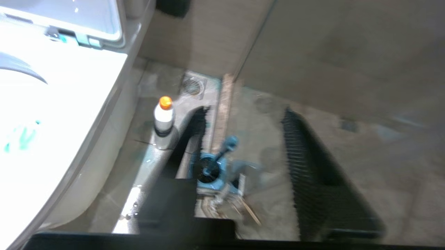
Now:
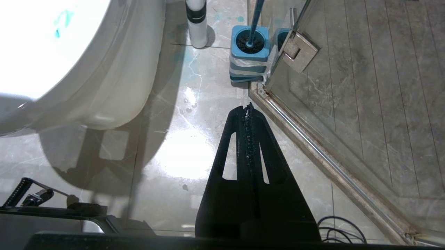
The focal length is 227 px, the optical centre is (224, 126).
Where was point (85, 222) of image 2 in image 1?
out of view
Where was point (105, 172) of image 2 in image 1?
out of view
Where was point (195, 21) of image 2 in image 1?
[161, 135]
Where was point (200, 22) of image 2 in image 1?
[165, 136]
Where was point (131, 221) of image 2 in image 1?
out of view
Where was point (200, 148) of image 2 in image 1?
out of view
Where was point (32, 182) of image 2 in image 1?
out of view
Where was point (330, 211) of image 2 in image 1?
out of view
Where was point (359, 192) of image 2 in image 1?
out of view
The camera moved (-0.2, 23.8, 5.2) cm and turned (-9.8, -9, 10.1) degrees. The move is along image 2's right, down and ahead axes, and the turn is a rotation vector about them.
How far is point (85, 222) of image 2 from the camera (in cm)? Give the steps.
Match in image 1: out of view, so can't triangulate
Estimated depth ≈ 38.7 cm
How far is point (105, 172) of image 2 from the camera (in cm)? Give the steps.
Match in image 1: out of view, so can't triangulate
Estimated depth ≈ 64.9 cm
